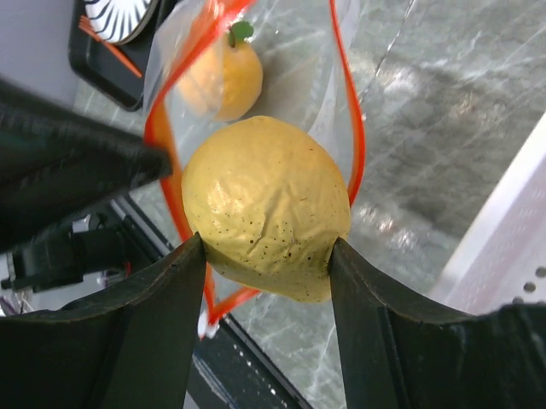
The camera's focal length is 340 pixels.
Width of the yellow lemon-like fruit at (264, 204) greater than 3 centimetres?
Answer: Yes.
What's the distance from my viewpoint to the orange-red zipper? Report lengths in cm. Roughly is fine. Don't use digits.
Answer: Twenty-eight centimetres.
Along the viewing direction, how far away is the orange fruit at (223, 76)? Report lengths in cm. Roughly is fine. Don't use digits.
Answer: Twenty-nine centimetres.
